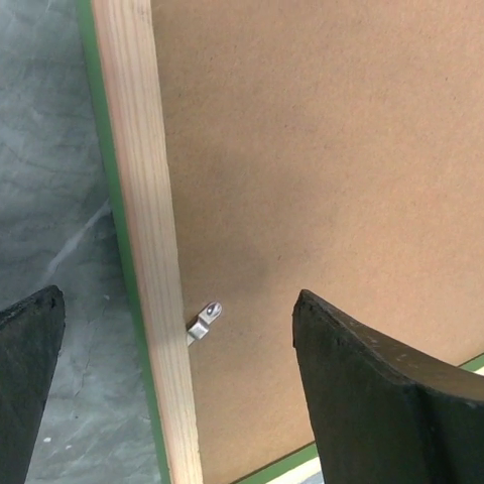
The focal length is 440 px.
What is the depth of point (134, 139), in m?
0.12
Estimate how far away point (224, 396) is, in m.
0.20
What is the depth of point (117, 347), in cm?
17.2
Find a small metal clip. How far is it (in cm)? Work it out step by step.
Position in the image: (198, 328)
Edges: (187, 344), (217, 302)
Span in pixels = sqrt((217 - 187)^2 + (344 - 302)^2) = 52 px
True span ≈ 2.0 cm
Distance from the camera = focal length * true span / span in pixels = 440 * 2.0 / 52 = 16.9 cm
